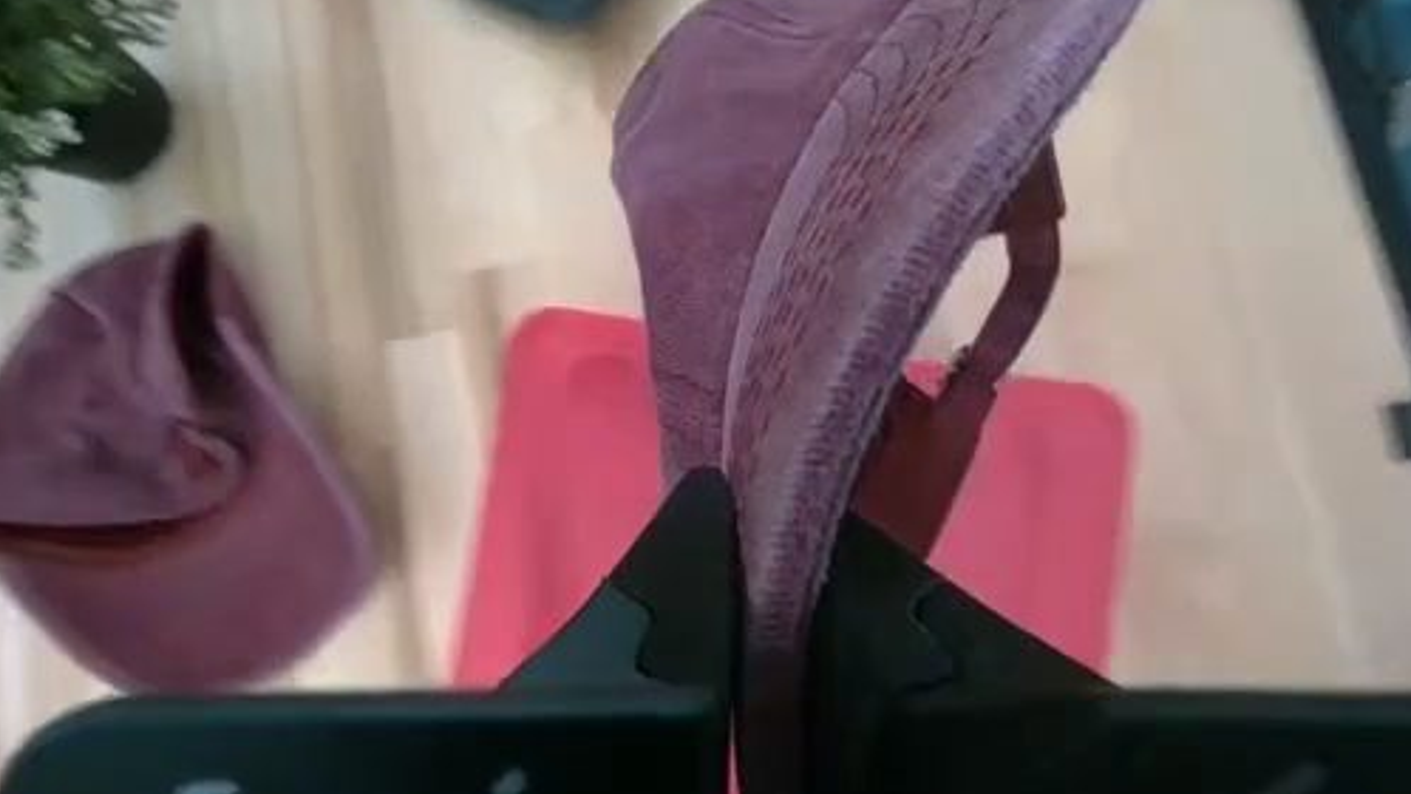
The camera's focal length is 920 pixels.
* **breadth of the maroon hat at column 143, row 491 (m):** 0.220
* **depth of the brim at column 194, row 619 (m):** 0.437
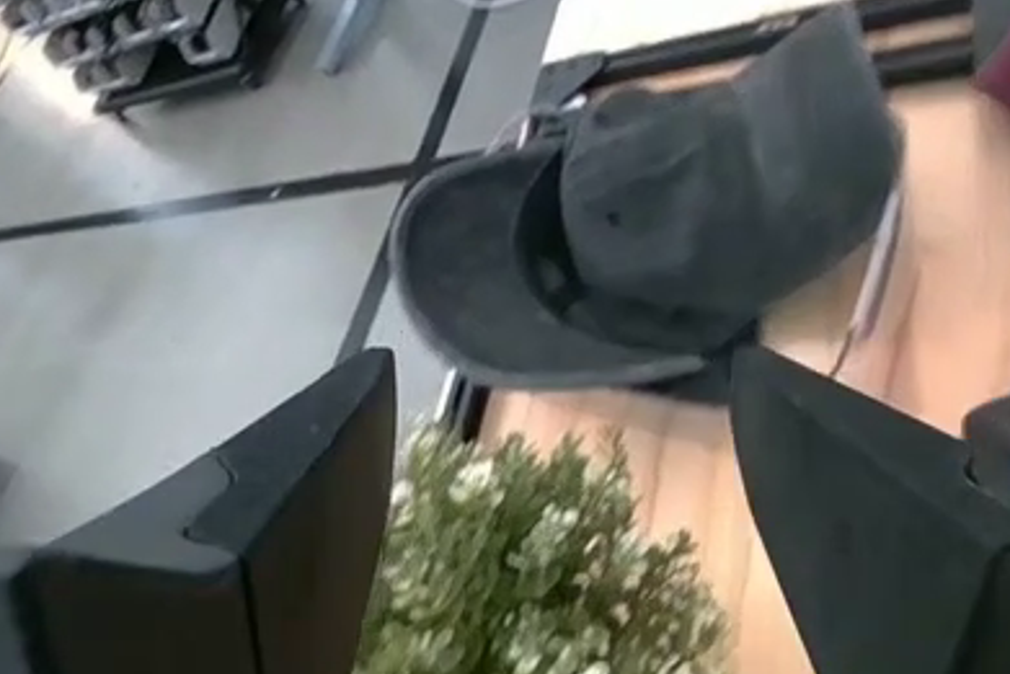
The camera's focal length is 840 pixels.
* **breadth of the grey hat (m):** 0.169
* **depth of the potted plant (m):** 0.283
